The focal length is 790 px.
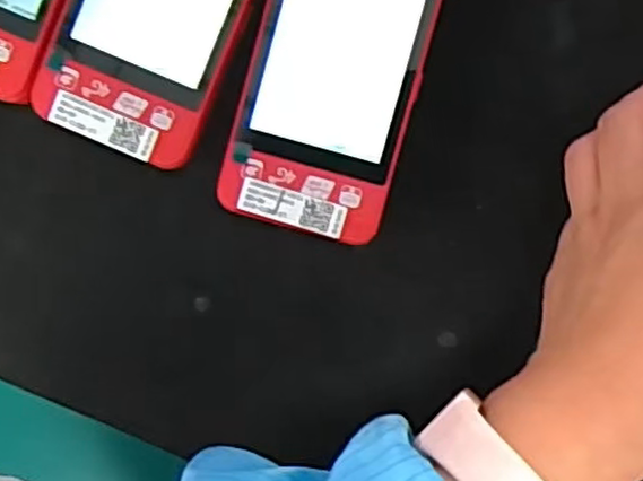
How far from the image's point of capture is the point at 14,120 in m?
0.302

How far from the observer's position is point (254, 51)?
0.281 m

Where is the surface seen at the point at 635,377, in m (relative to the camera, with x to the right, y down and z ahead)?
(0.086, 0.037, 0.218)

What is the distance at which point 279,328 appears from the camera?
32.3 centimetres

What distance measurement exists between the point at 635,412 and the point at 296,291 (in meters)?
0.143

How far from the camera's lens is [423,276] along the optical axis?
31.5 centimetres

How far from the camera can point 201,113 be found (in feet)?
0.945

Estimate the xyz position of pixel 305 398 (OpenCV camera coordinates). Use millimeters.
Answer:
(-6, 62, 322)

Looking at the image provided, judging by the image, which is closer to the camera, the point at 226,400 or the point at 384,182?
the point at 384,182

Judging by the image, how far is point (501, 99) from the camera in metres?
0.301

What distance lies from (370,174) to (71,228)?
0.404 ft

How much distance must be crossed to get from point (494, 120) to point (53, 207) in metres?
0.177

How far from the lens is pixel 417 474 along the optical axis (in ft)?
0.675

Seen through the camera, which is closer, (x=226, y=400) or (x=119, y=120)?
(x=119, y=120)

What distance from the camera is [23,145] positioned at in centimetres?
30.6

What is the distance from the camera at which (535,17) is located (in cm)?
29.4

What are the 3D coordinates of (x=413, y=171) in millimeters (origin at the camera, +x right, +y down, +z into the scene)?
(35, -27, 301)

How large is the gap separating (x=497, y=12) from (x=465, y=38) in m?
0.016

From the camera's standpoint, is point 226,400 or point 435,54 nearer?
point 435,54

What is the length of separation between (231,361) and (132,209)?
72 millimetres

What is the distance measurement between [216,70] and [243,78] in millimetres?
11
